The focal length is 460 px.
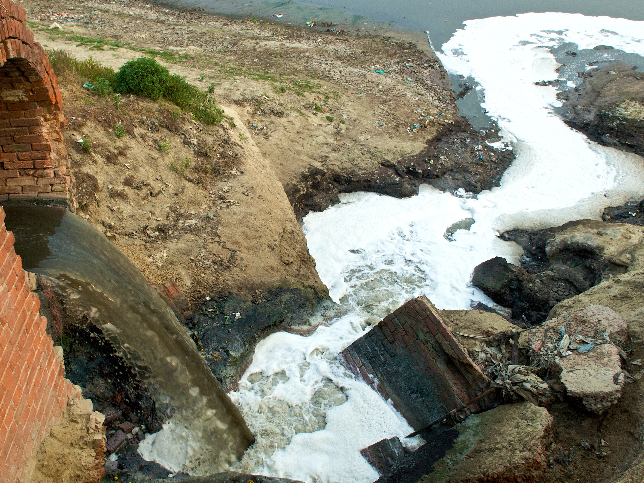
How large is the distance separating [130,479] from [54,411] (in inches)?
39.9

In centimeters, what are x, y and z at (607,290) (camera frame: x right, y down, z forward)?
(377, 65, 616)

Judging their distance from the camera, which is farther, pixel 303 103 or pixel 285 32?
pixel 285 32

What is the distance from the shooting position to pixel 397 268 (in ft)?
29.6

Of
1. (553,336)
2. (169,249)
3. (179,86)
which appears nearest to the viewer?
(553,336)

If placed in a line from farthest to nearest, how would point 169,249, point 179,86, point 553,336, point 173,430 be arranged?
point 179,86 > point 169,249 > point 553,336 > point 173,430

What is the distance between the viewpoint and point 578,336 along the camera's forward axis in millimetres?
5087

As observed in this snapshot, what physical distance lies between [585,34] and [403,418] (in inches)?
836

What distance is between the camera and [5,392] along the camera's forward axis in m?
2.82

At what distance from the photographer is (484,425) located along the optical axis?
174 inches

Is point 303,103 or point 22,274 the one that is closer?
point 22,274

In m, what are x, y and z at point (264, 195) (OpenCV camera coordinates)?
(-1.03, -0.82, 8.22)

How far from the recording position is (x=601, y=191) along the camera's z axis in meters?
11.1

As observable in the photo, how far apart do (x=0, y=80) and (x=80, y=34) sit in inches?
451

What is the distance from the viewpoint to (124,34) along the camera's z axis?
607 inches

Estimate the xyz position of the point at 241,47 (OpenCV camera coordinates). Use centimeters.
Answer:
(-284, -683, 1627)

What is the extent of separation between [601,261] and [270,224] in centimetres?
568

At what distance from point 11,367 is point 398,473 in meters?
3.41

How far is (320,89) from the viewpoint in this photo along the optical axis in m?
13.7

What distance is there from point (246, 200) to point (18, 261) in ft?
16.2

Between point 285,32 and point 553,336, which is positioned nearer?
point 553,336

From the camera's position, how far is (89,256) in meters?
4.92

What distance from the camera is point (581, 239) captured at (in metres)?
8.58
